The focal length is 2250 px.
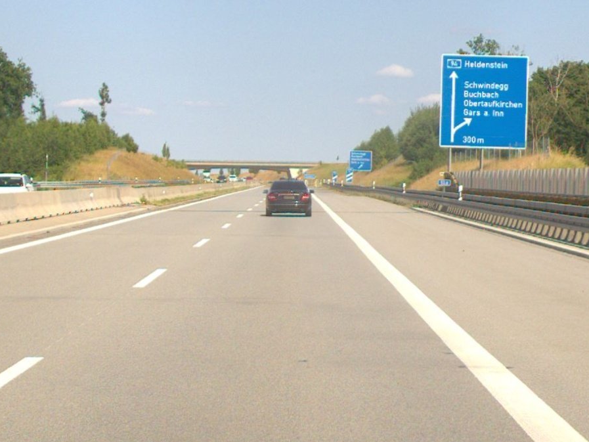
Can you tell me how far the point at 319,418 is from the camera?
45.7 ft

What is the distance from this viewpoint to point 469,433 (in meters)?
13.3

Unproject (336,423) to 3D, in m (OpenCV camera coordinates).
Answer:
(0.26, 1.22, 13.72)

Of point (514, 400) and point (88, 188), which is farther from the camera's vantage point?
point (88, 188)

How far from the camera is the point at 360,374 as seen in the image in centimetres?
1698

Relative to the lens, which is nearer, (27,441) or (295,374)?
(27,441)

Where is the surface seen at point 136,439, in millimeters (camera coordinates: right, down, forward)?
(-894, 1225, 12746)

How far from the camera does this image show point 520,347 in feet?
64.9

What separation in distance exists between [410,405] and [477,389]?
120 cm

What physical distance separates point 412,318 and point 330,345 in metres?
4.01

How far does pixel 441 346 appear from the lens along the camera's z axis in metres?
19.9

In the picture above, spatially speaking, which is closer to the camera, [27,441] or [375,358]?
[27,441]

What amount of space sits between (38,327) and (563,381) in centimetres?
674

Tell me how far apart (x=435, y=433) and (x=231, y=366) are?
14.8 ft

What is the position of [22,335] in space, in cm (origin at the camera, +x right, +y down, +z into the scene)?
(-247, 103, 2050)

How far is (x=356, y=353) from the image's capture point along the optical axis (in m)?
19.0

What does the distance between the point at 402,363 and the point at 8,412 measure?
192 inches

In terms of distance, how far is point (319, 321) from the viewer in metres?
23.1

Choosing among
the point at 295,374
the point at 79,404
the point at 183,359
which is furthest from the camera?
the point at 183,359

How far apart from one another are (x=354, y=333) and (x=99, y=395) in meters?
6.26

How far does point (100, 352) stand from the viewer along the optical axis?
18826 millimetres

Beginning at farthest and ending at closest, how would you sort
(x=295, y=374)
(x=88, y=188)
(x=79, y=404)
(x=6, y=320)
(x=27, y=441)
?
(x=88, y=188) > (x=6, y=320) > (x=295, y=374) > (x=79, y=404) > (x=27, y=441)

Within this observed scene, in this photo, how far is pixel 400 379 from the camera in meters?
16.6
